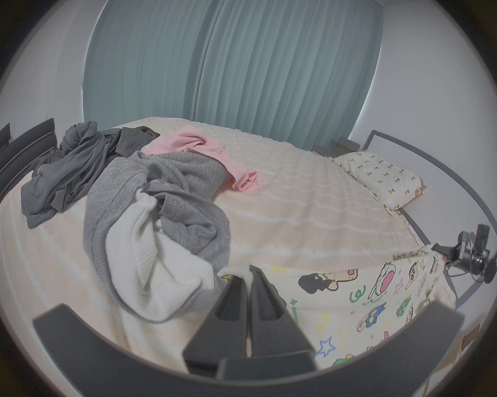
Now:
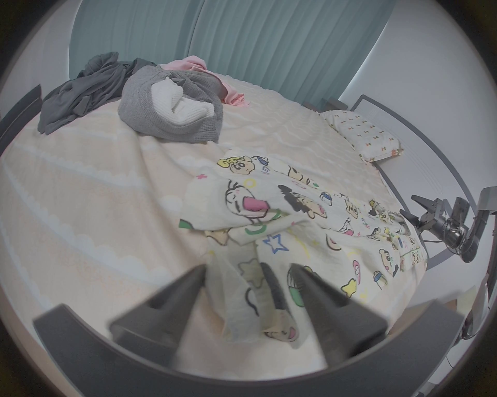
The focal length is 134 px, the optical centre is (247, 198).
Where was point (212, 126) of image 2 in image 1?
[211, 298]
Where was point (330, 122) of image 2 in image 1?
[346, 169]
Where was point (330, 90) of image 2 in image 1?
[339, 130]
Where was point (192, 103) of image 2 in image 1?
[175, 271]
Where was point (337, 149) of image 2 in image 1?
[366, 217]
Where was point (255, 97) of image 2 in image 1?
[268, 161]
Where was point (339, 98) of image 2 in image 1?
[349, 137]
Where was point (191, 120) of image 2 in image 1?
[178, 308]
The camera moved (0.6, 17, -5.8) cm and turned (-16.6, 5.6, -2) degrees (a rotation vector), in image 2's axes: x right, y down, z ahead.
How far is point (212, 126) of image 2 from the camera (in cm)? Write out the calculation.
Same point in image 1: (211, 298)
Lens distortion: too large to triangulate
Estimated depth: about 18.4 cm
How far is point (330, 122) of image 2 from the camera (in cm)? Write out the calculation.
Same point in image 1: (346, 169)
Lens distortion: too large to triangulate
Estimated depth: about 89.9 cm
